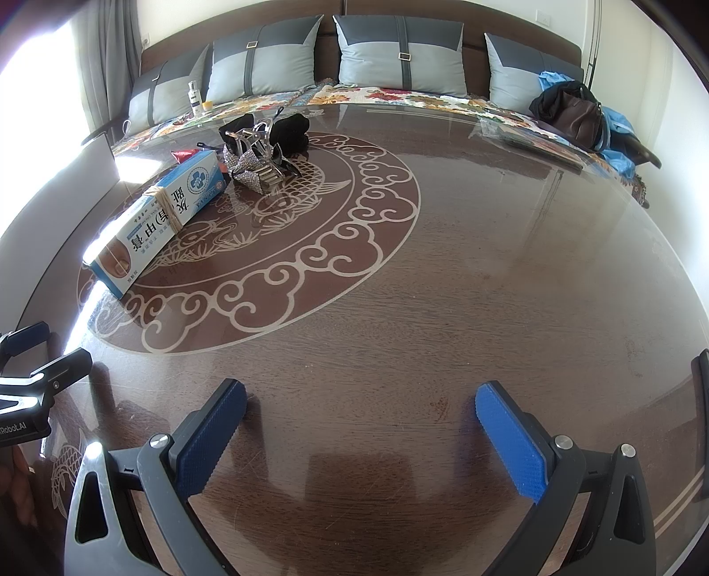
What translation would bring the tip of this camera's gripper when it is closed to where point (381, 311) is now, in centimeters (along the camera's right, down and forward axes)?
(1.0, -3.3, 1.1)

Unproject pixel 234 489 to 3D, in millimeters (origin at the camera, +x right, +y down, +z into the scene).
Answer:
(-52, 78, 87)

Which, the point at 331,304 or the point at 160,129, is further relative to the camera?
the point at 160,129

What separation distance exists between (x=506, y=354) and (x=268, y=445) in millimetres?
121

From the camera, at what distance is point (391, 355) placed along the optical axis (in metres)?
0.125

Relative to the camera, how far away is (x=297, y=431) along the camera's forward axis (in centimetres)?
10.4

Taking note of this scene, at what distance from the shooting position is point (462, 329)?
0.133 meters

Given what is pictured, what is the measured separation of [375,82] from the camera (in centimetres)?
85.2

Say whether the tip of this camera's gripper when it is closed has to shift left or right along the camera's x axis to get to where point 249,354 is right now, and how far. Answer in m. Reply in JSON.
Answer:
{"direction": "left", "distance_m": 0.055}

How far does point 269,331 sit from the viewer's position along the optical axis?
13.3 centimetres

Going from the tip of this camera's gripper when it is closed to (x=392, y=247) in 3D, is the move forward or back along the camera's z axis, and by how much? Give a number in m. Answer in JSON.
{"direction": "forward", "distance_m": 0.039}

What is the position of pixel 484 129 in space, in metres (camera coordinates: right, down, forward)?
(0.202, -0.281, 0.340)

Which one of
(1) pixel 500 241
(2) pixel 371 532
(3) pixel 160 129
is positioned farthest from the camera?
(3) pixel 160 129

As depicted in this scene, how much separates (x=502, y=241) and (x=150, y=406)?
246 mm

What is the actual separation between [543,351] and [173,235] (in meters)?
0.271

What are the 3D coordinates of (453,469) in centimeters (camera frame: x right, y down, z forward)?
(3.9, 6.8, 9.3)

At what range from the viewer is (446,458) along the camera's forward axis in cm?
9.6

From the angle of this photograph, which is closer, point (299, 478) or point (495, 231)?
point (299, 478)

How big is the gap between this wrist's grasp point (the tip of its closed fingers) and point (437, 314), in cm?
5.1

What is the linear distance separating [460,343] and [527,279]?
7.4 centimetres

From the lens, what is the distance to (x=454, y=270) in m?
0.157

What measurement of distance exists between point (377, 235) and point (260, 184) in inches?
4.52

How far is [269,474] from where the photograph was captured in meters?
0.092

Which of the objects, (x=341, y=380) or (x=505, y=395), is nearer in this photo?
(x=505, y=395)

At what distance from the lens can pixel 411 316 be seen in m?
0.138

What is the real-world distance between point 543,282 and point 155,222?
11.12 inches

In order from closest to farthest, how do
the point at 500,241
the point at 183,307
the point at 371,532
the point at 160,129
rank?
the point at 371,532 → the point at 183,307 → the point at 500,241 → the point at 160,129
